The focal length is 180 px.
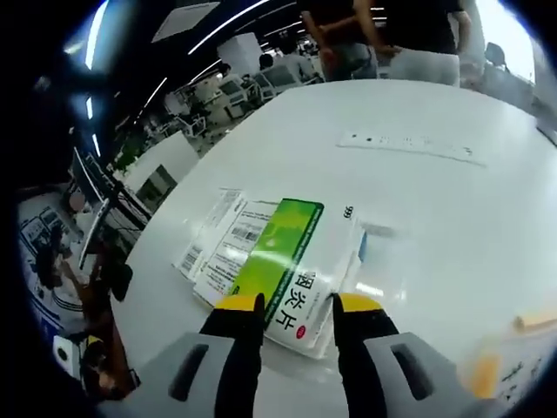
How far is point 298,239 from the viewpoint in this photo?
0.476ft

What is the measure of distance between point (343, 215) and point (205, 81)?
5.077m

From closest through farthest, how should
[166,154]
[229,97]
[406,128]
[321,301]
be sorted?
[321,301] < [406,128] < [166,154] < [229,97]

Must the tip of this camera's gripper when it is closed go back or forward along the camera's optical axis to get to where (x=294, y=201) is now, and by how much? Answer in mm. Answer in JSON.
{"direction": "forward", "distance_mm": 44}

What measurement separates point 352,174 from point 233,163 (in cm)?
29.5

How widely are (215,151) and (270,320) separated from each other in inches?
22.28

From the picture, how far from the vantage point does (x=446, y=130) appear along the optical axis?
10.32 inches

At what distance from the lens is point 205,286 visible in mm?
147

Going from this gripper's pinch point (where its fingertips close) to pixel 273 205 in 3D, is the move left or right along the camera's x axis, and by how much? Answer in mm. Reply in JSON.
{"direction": "left", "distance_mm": 35}

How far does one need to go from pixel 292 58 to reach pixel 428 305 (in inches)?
95.95

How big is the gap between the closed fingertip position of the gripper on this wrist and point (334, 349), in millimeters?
73

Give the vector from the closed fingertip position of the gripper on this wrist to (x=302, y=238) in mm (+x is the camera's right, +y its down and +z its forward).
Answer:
(-7, -35, 16)

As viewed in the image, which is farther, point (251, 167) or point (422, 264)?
point (251, 167)

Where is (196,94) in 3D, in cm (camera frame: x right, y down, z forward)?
(-254.8, -294.9, 341.6)

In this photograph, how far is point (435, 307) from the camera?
120 millimetres

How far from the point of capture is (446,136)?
0.251m

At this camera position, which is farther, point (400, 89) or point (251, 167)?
point (400, 89)

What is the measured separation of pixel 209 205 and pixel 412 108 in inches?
20.97

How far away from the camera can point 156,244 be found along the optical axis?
0.330 metres

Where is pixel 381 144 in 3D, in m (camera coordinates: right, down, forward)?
(0.151, -0.121, 0.290)

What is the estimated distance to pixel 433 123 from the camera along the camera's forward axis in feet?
0.941

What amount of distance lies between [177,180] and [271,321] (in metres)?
1.918

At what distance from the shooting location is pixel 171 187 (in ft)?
5.378

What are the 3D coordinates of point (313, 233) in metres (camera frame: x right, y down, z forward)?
(0.013, 0.017, 0.143)

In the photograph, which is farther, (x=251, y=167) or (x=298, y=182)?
(x=251, y=167)

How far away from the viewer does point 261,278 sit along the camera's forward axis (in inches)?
5.22

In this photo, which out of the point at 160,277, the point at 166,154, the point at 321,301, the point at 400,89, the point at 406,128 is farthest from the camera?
the point at 166,154
